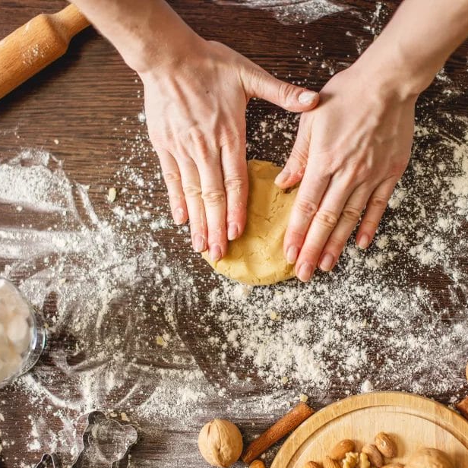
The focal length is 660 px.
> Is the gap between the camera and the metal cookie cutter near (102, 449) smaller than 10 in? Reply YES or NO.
NO
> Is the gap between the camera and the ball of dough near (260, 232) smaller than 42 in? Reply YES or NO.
YES
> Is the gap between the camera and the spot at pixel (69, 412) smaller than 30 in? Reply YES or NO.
YES
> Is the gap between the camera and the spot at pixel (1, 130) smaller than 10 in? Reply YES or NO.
NO
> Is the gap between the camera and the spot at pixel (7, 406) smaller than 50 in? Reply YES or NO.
YES
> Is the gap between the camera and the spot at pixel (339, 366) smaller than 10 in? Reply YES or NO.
NO
